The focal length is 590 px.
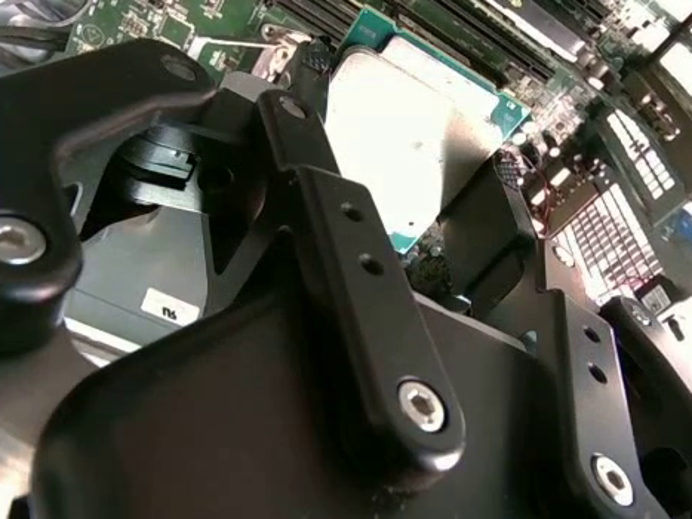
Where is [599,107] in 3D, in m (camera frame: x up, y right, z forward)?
(0.092, 0.153, 0.352)

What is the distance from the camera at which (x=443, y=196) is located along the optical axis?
17.0cm

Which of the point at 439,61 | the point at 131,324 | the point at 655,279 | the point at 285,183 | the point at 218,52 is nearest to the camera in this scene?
the point at 285,183

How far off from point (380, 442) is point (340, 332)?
1.5 cm

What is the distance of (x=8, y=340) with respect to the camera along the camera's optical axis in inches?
2.62

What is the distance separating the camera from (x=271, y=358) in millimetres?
75

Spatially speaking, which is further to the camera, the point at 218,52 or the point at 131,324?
the point at 218,52

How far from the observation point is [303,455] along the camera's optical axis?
6.7 centimetres

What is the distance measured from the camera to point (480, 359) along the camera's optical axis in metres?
0.094

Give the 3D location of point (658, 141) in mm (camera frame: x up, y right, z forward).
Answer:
(60, 160, 296)

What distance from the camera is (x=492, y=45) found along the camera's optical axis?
1.078 feet

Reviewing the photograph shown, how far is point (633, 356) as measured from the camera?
4.86 inches

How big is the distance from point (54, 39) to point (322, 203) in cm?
33.6

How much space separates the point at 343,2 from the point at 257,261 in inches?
9.96

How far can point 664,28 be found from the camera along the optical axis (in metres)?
0.318

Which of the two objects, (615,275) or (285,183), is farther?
(615,275)

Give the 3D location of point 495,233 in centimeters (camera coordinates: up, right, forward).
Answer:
(0.7, 3.9, 15.3)

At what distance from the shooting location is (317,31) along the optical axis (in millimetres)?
327

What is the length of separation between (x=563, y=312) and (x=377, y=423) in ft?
0.183

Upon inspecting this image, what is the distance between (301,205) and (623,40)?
1.001 ft

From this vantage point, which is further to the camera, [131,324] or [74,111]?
[131,324]

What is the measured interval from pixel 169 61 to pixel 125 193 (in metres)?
0.026

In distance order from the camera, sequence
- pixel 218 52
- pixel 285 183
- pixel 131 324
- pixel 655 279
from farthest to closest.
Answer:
pixel 218 52
pixel 131 324
pixel 655 279
pixel 285 183
